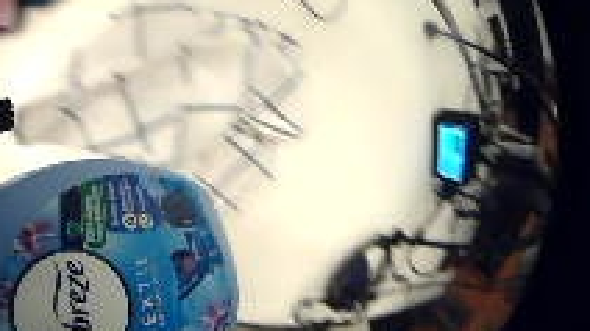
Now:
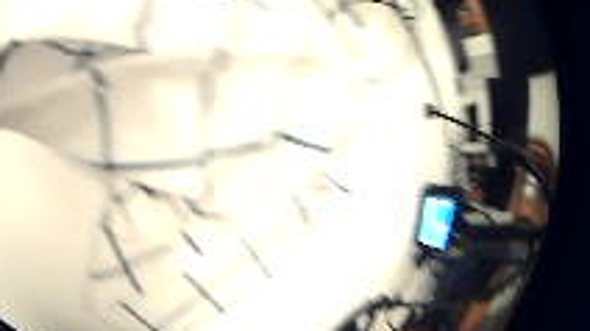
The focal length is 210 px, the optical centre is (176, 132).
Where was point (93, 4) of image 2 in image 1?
[59, 47]
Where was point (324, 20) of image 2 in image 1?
out of view
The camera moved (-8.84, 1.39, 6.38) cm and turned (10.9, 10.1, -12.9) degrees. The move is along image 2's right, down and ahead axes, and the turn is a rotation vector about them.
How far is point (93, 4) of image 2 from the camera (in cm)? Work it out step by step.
In image 1: (59, 47)
Lens distortion: too large to triangulate
Depth by eye ≈ 15.3 cm
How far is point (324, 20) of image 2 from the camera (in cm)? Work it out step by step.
In image 1: out of view, so can't triangulate
Depth by eye ≈ 22.6 cm
